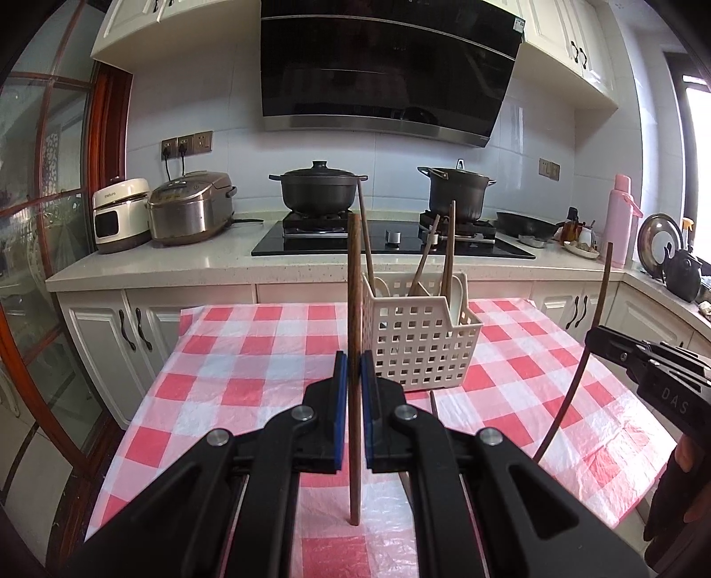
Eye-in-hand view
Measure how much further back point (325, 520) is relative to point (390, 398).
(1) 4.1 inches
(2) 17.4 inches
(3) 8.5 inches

(1) 4.1 inches

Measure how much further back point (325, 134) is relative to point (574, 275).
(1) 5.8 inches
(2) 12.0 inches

(2) 12.0 inches

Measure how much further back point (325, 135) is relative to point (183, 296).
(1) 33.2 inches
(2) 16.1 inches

(2) 16.1 inches

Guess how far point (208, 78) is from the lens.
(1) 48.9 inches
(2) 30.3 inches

(2) 30.3 inches

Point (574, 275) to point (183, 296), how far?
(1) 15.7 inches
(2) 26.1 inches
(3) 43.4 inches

(3) 43.4 inches

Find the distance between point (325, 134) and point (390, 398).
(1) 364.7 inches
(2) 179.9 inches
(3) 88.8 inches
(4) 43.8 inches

(4) 43.8 inches

